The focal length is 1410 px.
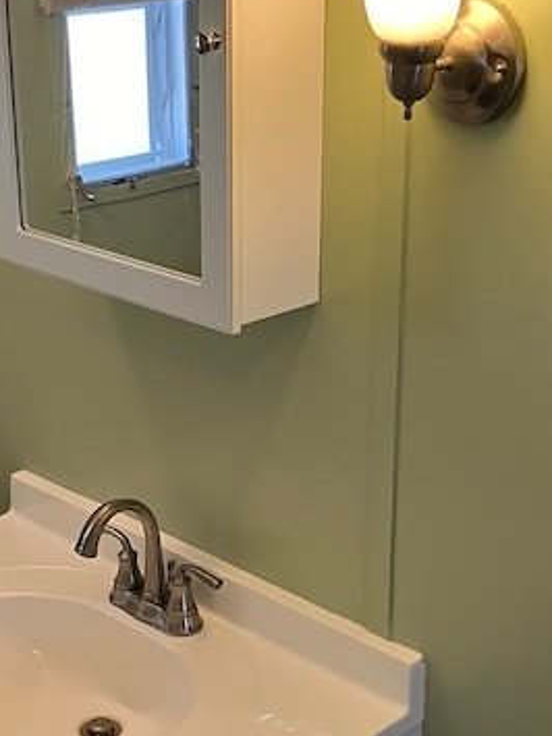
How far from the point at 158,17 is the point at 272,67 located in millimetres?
164

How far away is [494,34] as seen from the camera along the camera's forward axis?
140cm

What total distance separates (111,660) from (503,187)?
0.86 m

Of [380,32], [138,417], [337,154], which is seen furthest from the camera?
[138,417]

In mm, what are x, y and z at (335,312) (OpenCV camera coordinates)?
(68, -64, 1651)

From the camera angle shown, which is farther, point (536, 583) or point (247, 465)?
point (247, 465)

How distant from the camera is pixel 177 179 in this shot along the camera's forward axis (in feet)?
5.30

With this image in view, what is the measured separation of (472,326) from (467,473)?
0.17 meters

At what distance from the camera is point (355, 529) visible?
170cm

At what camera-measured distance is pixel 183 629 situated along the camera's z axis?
1839 millimetres

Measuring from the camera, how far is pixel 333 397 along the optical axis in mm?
1683

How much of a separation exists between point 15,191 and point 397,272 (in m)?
0.57

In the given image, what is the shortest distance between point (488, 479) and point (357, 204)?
0.34 metres

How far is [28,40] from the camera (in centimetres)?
179

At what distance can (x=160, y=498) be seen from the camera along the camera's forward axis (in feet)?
6.48

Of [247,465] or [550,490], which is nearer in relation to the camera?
[550,490]

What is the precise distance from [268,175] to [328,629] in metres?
0.57

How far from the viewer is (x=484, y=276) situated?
149 cm

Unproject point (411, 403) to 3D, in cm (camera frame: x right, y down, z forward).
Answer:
(15, 4, 160)

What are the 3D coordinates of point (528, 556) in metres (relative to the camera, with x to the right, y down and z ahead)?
(0.27, 0.20, 1.53)

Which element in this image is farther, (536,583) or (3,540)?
(3,540)

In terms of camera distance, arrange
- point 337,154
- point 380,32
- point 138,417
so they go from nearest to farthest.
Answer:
point 380,32, point 337,154, point 138,417

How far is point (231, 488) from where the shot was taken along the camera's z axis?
1854mm
